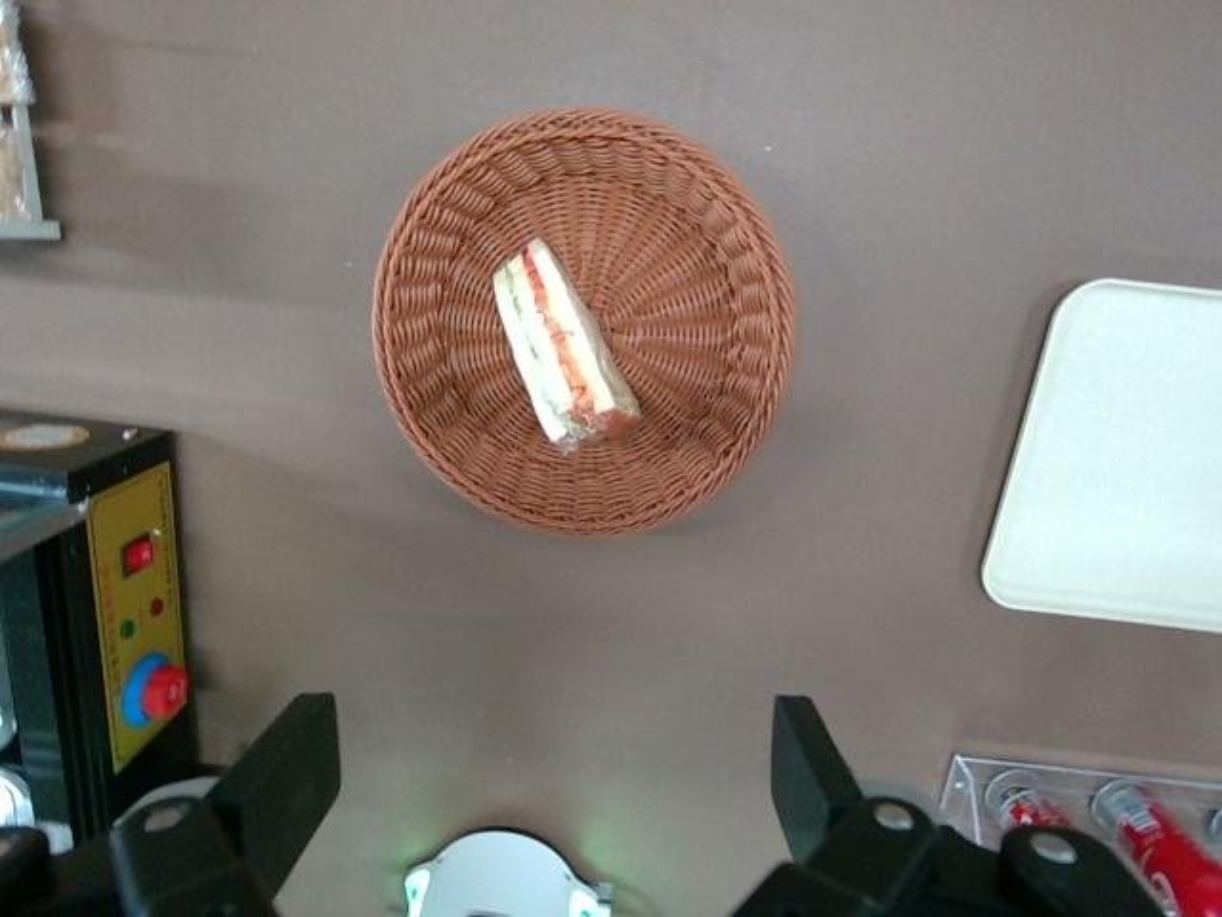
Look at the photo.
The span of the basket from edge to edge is 29.1cm.
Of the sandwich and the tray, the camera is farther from the tray.
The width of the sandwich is 5.7cm.
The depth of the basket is 54.0cm.
